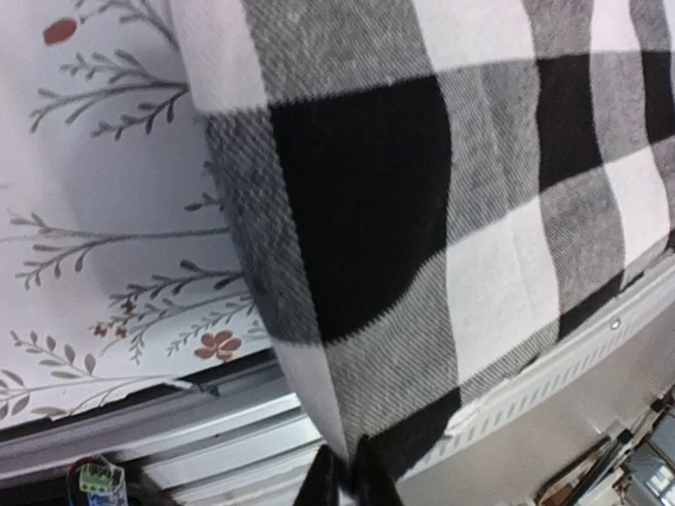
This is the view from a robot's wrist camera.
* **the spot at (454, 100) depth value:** 10.1 cm
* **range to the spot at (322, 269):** 9.7 cm
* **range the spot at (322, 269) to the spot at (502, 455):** 29.2 cm
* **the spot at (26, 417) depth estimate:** 11.1 cm
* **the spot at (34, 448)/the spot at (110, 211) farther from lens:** the spot at (34, 448)
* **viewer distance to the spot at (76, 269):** 9.7 cm
